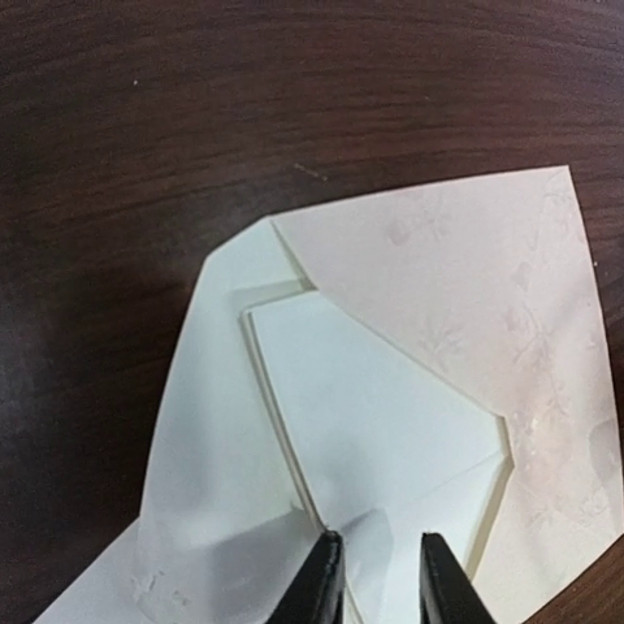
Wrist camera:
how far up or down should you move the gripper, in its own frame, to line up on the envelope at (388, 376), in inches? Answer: up 1.0
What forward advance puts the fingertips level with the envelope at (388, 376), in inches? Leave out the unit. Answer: 1.5
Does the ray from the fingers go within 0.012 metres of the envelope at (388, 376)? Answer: no
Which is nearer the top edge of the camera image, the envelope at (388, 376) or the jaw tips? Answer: the envelope at (388, 376)
